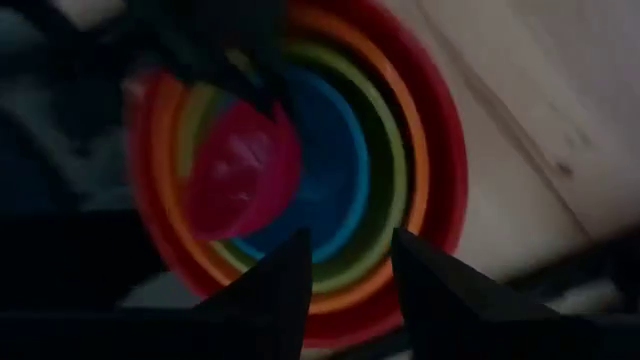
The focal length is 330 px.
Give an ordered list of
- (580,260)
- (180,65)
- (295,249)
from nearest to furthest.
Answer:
(295,249)
(180,65)
(580,260)

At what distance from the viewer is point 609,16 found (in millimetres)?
216

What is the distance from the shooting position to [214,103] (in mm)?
262

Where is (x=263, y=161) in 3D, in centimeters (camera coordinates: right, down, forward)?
(-4.1, -1.4, 22.7)

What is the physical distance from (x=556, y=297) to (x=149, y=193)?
33.7 cm

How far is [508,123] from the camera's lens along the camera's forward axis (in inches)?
9.91

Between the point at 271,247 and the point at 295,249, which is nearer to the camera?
the point at 295,249

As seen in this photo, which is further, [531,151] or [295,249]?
[531,151]

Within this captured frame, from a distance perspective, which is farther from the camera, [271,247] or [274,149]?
[271,247]

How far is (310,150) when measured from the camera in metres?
0.25

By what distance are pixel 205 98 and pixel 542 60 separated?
25.8cm

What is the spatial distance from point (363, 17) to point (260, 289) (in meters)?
0.18

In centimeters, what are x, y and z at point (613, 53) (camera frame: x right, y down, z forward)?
(20.0, -8.8, 21.9)

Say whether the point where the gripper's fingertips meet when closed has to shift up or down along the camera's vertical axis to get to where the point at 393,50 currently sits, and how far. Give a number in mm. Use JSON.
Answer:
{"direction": "up", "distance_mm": 98}

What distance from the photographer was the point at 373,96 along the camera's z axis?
0.22m

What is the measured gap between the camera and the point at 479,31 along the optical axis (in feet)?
0.81

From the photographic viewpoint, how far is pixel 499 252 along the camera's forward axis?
0.900 ft

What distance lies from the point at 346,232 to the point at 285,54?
0.14 metres

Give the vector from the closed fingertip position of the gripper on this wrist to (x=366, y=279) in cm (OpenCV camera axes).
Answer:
(2.1, 5.1, 12.1)

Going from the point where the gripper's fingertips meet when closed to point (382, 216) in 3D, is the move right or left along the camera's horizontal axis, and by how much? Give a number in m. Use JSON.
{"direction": "right", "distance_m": 0.033}

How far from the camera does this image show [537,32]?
23.3 centimetres

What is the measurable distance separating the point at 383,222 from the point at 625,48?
20.1 cm

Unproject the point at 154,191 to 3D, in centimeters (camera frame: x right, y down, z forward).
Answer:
(-14.3, 0.9, 27.6)

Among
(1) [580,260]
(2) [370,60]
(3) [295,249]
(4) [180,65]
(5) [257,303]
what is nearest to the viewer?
(5) [257,303]

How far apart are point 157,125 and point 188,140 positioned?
0.03 meters

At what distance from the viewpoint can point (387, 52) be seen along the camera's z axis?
0.651 feet

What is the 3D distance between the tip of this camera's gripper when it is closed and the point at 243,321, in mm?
71
